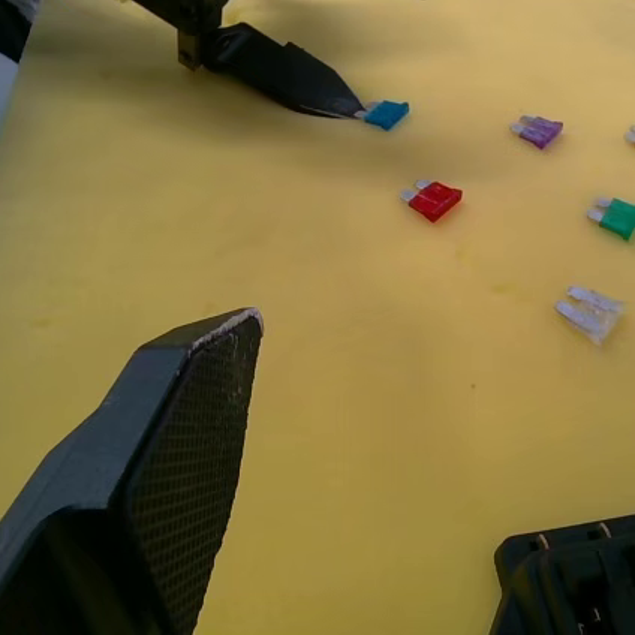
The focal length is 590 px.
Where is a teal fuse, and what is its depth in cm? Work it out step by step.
Position in the image: (385, 113)
Endpoints: (357, 116), (406, 116)
Size in pixels = 406 - 357 = 49 px
Physical size ≈ 2.1 cm
Distance from the camera = focal length · physical size / size in pixels = 590 · 2.1 / 49 = 25.3 cm
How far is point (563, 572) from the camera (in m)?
0.119
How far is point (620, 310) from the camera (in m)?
0.190
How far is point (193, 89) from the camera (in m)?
0.243
